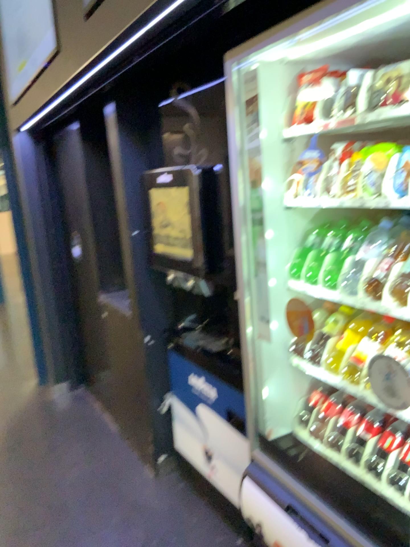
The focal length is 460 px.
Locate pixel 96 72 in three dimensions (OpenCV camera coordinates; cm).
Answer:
(-38, -68, 161)

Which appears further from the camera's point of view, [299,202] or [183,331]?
[183,331]

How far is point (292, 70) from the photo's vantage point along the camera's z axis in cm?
136

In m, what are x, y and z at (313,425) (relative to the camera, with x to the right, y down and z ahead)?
(0.37, 0.53, 1.55)

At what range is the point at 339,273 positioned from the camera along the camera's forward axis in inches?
54.8

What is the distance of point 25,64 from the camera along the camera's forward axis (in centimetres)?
217

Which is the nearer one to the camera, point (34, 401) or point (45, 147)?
point (45, 147)

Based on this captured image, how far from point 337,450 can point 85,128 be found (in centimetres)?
204

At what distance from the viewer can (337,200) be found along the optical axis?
128cm

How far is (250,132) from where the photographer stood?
4.80 feet

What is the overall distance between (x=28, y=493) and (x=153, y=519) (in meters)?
0.71

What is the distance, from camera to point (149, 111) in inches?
79.6

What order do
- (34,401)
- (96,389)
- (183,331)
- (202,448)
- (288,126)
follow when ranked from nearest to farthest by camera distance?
(288,126) < (202,448) < (183,331) < (96,389) < (34,401)

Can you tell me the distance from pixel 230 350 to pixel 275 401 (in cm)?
24

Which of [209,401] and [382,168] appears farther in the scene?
[209,401]

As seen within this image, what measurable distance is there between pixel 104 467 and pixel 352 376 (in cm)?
168

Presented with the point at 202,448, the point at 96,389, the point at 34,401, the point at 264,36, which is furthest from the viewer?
the point at 34,401

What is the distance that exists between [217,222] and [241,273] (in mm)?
257

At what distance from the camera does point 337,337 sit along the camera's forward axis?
143 cm

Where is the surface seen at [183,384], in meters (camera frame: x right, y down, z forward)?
(-0.09, 0.52, 2.04)

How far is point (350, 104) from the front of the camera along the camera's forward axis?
1.21 metres

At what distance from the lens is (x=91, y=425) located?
2.94m

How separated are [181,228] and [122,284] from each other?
89 cm
